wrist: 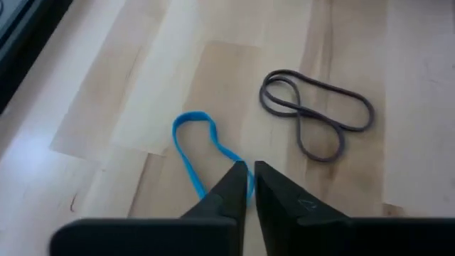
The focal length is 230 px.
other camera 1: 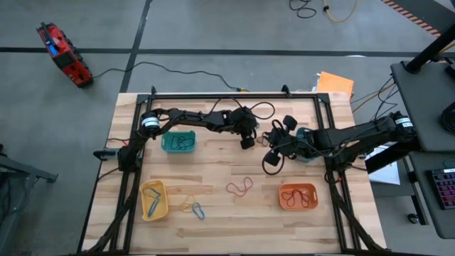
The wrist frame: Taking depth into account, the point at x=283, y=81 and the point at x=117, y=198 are 13 centimeters apart.
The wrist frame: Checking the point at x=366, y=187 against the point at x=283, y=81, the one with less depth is the point at x=366, y=187.
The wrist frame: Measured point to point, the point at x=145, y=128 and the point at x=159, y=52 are 6 centimeters apart.
